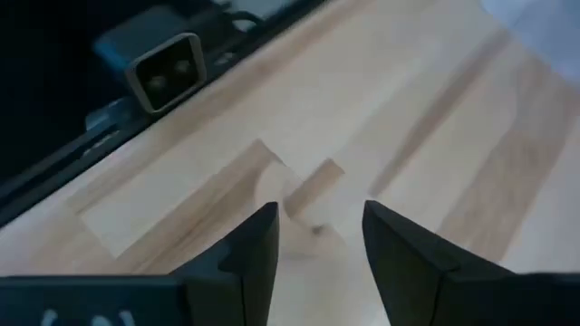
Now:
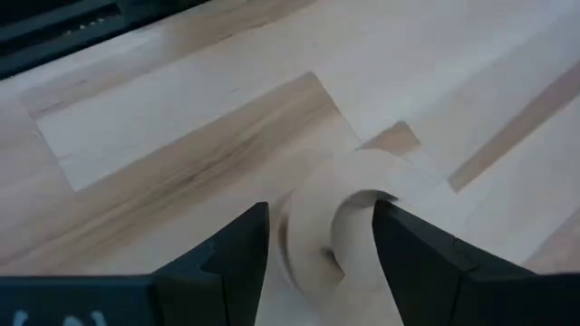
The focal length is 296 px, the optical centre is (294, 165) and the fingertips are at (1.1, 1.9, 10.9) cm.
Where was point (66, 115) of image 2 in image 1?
[99, 207]
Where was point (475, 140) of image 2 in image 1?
[383, 160]
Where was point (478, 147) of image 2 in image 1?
[386, 164]
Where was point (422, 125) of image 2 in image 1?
[343, 158]
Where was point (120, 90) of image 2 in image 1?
[132, 181]
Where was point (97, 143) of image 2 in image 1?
[123, 222]
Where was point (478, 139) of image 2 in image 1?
[384, 159]
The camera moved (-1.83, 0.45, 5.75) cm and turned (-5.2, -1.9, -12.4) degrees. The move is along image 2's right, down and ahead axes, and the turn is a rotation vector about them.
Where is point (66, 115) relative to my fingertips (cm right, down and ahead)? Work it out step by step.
Same point in image 1: (99, 207)
Lens distortion: small
Without the rotation = (99, 207) rotated by (5.2, 1.9, 12.4) degrees = (112, 139)
Parallax in x = 112 - 66 = 46 px
Pixels from centre = 112 - 294 = -182 px
Depth = (focal length * move right - pixels from centre * move ahead) / parallax = (296 * (-1.83) - (-182) * 5.75) / 46 = (-541.68 - (-1046.5)) / 46 = 504.82 / 46 = 11.0 cm
Right of the camera = (x - centre x) * depth / focal length = (66 - 294) * 11.0 / 296 = -8.5 cm
Down from the camera = (y - centre y) * depth / focal length = (115 - 165) * 11.0 / 296 = -1.9 cm
Offset = (right, down, depth) - fingertips = (-8.5, -1.9, 11.0) - (1.1, 1.9, 10.9) = (-9.6, -3.8, 0.1) cm
Between the fingers? no
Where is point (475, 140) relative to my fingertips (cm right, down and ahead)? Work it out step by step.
Same point in image 1: (383, 160)
Lens distortion: small
Without the rotation = (383, 160) rotated by (5.2, 1.9, 12.4) degrees = (396, 154)
Parallax in x = 396 - 475 = -79 px
Pixels from centre = 396 - 294 = 102 px
Depth = (focal length * move right - pixels from centre * move ahead) / parallax = (296 * (-1.83) - 102 * 5.75) / (-79) = (-541.68 - 586.5) / (-79) = -1128.18 / (-79) = 14.3 cm
Right of the camera = (x - centre x) * depth / focal length = (475 - 294) * 14.3 / 296 = 8.7 cm
Down from the camera = (y - centre y) * depth / focal length = (140 - 165) * 14.3 / 296 = -1.2 cm
Offset = (right, down, depth) - fingertips = (8.7, -1.2, 14.3) - (1.1, 1.9, 10.9) = (7.6, -3.1, 3.4) cm
Between the fingers? no
